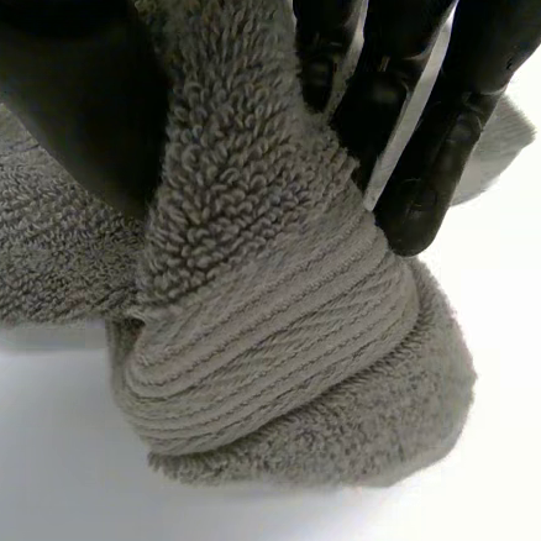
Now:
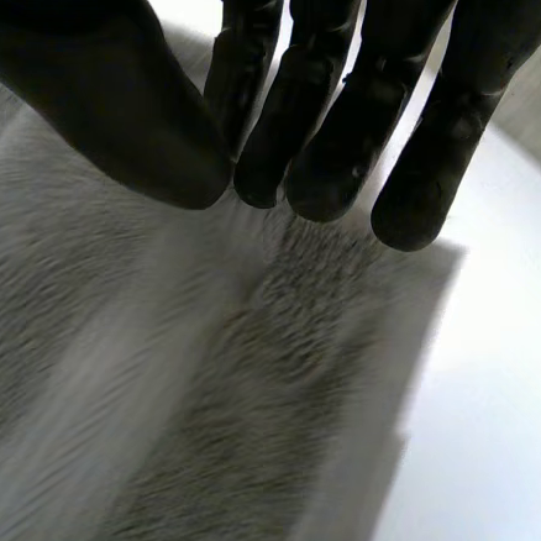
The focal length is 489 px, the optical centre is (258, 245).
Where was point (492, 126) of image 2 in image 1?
out of view
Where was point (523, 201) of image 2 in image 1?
out of view
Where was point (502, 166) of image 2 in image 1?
out of view
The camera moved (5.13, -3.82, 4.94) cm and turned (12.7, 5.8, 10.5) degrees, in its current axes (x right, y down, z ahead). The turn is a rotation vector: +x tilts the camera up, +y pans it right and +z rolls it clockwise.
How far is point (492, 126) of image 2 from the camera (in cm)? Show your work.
Same point in image 1: out of view, so can't triangulate
Depth: about 62.5 cm
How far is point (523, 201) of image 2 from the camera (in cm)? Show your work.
Same point in image 1: out of view, so can't triangulate
Depth: about 51.3 cm
